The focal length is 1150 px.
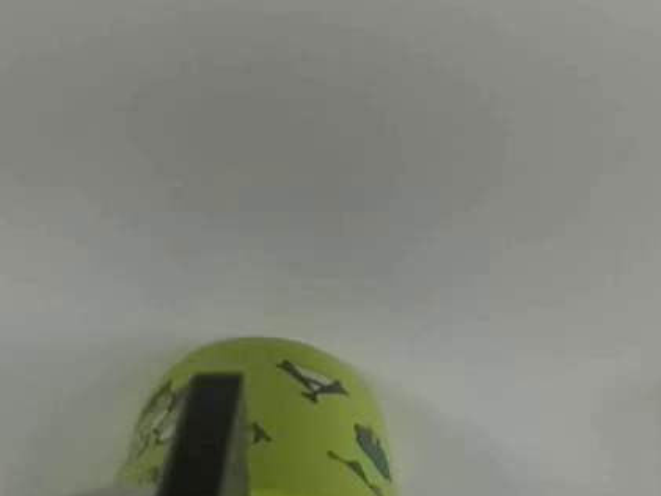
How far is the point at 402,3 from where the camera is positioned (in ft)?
1.098

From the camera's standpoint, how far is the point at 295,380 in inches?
13.31

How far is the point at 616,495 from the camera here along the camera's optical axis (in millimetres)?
389

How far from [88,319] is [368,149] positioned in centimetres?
10.3

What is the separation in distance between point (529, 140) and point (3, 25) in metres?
0.158

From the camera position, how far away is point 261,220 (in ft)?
1.162

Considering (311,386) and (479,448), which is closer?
(311,386)

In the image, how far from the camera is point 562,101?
13.57 inches

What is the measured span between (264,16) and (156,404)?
0.397 ft

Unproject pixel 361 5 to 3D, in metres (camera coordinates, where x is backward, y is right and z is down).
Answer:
(-0.334, 0.009, -0.070)

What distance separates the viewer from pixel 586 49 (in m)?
0.340

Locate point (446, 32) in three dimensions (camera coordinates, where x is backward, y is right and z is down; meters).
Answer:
(-0.337, 0.034, -0.063)

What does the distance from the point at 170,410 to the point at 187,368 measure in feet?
0.094

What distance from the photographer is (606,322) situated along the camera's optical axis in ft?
1.206

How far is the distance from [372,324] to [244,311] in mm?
41

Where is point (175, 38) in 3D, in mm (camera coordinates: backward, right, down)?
(-336, -45, -61)

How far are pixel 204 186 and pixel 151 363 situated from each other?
0.204 ft

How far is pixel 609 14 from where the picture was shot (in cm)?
33.7

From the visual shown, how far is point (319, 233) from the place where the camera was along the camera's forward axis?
14.00 inches

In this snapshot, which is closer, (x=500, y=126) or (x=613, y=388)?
(x=500, y=126)
